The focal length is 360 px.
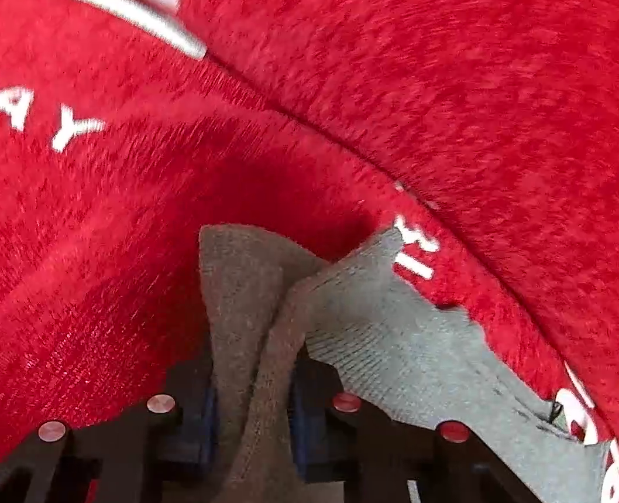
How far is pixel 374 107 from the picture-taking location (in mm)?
172

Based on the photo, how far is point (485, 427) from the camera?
174 millimetres

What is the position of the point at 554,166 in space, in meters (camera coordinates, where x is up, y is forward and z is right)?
(0.037, 0.135, 0.116)

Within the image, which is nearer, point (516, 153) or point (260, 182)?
point (516, 153)

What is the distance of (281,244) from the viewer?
126 mm

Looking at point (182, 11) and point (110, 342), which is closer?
point (110, 342)

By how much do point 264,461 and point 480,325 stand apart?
6.33 inches

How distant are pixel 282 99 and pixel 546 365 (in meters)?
0.274

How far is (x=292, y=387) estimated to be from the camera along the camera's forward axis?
0.093 meters

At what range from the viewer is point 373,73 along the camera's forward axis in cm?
15.5

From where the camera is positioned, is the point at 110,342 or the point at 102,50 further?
the point at 102,50

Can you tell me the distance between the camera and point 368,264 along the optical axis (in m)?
0.142

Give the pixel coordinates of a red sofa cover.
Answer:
[436,21]

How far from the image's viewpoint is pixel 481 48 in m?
0.122

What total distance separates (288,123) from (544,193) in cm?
15.6

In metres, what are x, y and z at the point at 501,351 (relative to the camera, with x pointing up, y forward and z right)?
(-0.066, 0.210, 0.131)

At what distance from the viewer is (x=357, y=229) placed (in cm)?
19.9

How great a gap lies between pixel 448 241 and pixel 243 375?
0.559 ft
